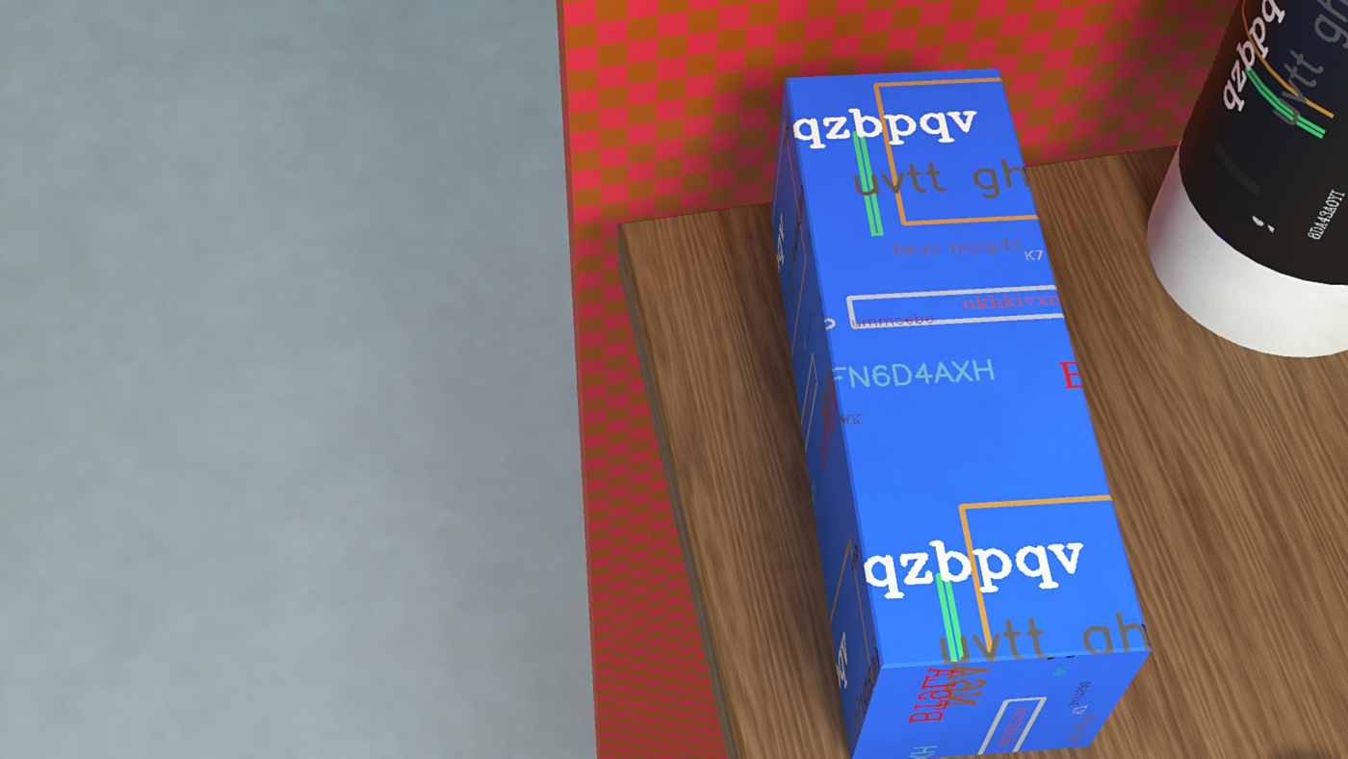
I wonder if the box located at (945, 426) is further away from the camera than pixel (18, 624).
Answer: No
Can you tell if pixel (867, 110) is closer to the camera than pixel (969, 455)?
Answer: No
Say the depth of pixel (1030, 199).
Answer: 0.486 m
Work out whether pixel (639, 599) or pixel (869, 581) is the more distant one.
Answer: Pixel (639, 599)
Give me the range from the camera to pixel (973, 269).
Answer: 0.471 m
